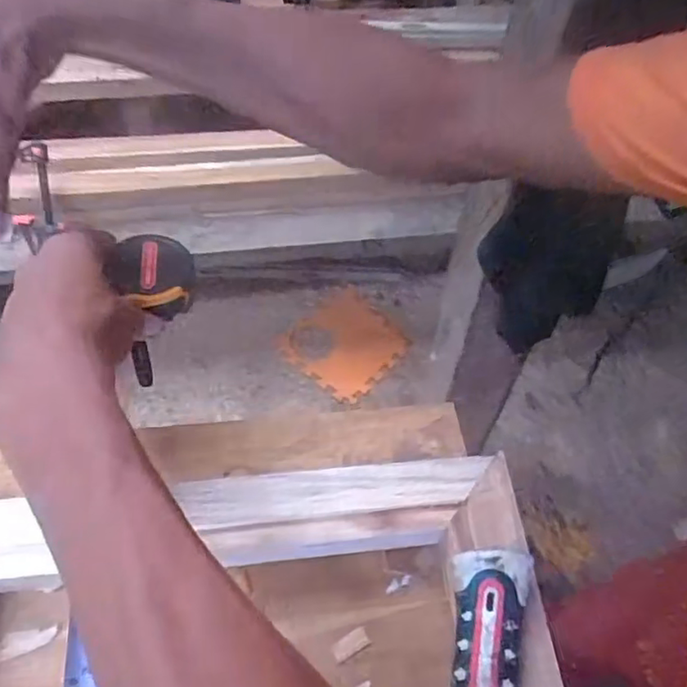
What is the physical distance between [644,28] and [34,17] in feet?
1.254

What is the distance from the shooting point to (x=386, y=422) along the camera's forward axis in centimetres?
41.1

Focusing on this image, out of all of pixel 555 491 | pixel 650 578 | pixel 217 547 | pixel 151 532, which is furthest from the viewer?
pixel 555 491

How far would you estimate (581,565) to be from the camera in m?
1.469

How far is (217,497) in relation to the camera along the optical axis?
32.8 cm

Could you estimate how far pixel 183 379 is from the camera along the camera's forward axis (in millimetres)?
1616

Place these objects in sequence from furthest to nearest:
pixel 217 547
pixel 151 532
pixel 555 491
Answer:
pixel 555 491, pixel 217 547, pixel 151 532

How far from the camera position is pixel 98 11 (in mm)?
305

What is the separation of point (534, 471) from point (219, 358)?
2.996ft

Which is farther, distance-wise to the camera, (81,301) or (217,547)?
(217,547)

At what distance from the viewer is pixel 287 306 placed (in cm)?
172.3

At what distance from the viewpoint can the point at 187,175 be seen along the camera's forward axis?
4.400ft

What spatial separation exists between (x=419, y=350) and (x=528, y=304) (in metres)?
1.055

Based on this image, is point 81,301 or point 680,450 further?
point 680,450

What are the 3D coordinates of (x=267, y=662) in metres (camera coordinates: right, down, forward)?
(-0.024, 0.103, 0.192)

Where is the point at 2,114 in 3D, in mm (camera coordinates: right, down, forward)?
(-182, -122, 319)

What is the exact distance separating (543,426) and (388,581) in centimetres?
158.7

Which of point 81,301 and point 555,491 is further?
point 555,491

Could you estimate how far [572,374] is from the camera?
1807 mm

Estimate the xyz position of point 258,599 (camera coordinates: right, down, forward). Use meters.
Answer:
(-0.049, 0.148, 0.344)

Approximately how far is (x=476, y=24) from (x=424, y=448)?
1.387 meters

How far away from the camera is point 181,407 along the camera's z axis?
1588 millimetres

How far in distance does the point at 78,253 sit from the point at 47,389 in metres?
0.092
